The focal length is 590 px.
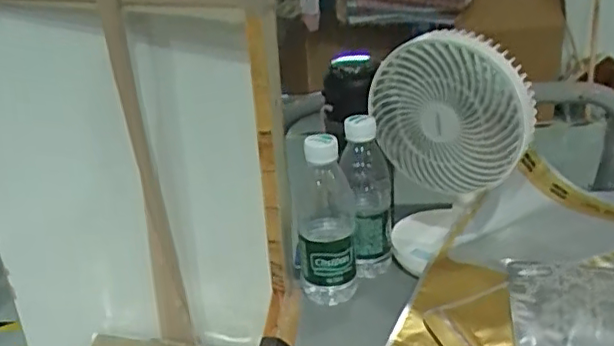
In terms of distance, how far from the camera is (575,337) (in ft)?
1.691

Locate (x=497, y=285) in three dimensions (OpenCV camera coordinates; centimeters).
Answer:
(19.3, 11.4, 60.2)

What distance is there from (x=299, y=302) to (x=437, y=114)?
0.801 feet

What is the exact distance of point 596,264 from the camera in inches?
24.04

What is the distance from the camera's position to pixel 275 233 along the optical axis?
24.41 inches

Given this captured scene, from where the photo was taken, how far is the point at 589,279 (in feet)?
1.914

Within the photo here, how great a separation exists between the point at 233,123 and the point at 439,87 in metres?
0.216

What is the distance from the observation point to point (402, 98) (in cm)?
59.9

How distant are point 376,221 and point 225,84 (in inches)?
8.43

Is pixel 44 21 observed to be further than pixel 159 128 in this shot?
No

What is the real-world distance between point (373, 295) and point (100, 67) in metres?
0.352

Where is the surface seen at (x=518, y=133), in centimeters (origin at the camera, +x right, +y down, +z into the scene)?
(19.5, -3.6, 54.8)

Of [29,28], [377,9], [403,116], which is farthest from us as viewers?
[377,9]

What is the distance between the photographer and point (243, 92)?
0.574m

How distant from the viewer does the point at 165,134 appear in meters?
0.637

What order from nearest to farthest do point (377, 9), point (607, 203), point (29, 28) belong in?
point (29, 28), point (607, 203), point (377, 9)

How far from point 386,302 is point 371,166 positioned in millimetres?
149

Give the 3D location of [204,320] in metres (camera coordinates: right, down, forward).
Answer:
(-0.130, 0.187, 0.753)

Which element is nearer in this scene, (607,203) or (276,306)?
(276,306)

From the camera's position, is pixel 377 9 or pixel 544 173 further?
pixel 377 9

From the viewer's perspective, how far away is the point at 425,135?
1.985 ft

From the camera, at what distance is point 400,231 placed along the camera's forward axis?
0.694 m

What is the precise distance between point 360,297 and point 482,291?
0.123m
